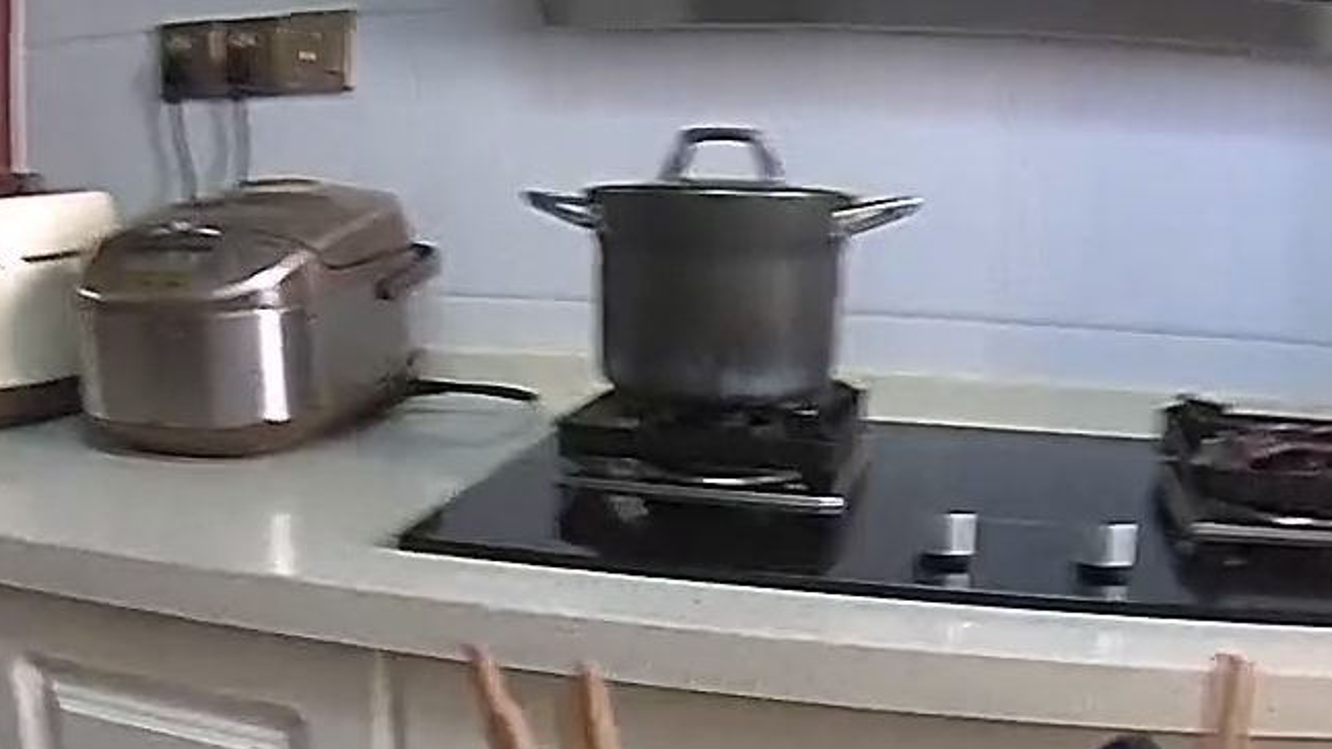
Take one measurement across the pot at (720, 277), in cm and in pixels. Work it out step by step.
Actual size: about 25.0 cm
Edge pixels: (527, 196), (836, 323)
Size in pixels = sqrt((836 - 527)^2 + (323 - 196)^2) = 334 px
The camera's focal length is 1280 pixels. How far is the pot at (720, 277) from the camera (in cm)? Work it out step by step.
Distance = focal length * actual size / size in pixels = 1280 * 25.0 / 334 = 95.8 cm
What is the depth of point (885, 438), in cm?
109.2
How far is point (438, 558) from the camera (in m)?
0.802
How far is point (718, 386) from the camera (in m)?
0.903
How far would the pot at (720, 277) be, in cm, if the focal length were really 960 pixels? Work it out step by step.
Distance = focal length * actual size / size in pixels = 960 * 25.0 / 334 = 71.9 cm
